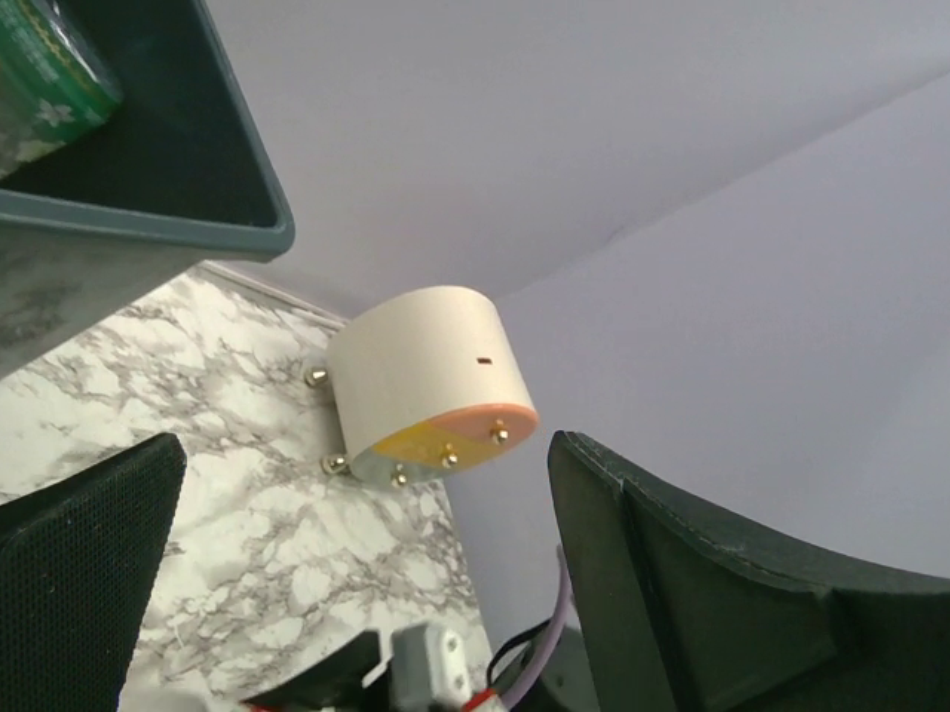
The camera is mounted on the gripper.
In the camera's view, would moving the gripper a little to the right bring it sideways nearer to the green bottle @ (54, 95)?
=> No.
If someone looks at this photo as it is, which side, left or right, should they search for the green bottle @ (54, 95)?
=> Left.
